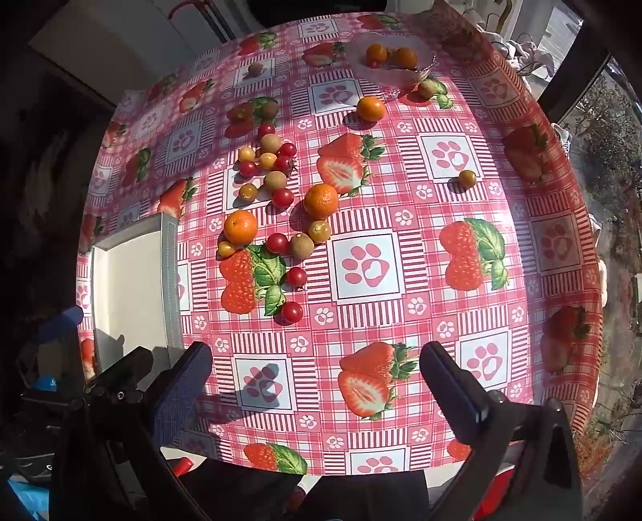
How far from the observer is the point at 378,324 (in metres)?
0.244

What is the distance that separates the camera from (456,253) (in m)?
0.238

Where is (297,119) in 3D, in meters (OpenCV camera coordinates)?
(-0.024, -0.213, 0.293)

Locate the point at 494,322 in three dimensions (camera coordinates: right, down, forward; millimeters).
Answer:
(202, 56, 219)

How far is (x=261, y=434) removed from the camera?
10.12 inches

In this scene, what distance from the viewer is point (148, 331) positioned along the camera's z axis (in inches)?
11.94

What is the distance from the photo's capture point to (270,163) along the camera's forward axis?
27.7cm

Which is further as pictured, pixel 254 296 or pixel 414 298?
pixel 254 296

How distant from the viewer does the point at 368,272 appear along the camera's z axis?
25.2 centimetres

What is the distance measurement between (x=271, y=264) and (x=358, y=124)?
0.688 feet

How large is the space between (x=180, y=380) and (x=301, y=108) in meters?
0.351

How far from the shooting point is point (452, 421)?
0.230ft

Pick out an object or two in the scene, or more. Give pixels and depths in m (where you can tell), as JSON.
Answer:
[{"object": "red cherry tomato", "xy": [291, 311], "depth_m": 0.248}, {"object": "round table", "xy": [401, 280], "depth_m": 0.247}, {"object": "clear glass bowl", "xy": [401, 76]}, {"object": "mandarin", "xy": [240, 227], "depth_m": 0.257}, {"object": "kiwi", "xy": [301, 245], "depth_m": 0.249}]

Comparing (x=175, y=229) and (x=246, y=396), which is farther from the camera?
(x=175, y=229)

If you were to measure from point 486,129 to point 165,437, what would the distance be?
1.398 ft

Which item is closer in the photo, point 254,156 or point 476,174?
point 476,174

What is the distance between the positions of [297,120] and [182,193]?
19.8 cm

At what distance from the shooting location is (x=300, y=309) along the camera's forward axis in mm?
252
